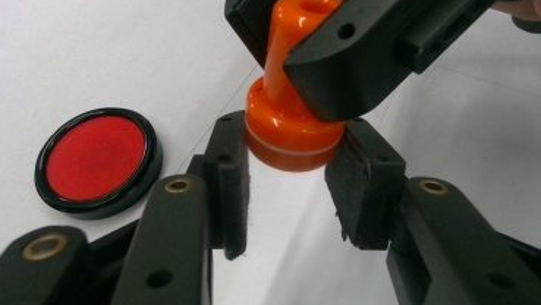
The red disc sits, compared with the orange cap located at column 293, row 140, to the left in the photo.
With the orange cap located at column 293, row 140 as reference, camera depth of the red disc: farther.
